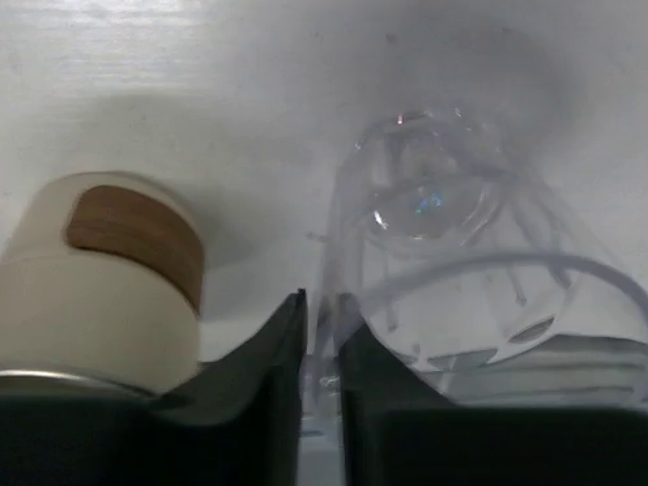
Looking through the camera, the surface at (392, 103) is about 6.6 inches away.
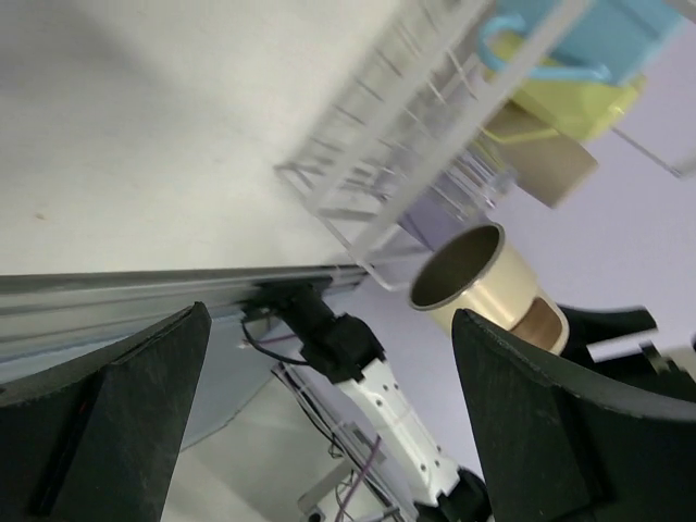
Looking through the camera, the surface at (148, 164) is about 10.0 inches away.
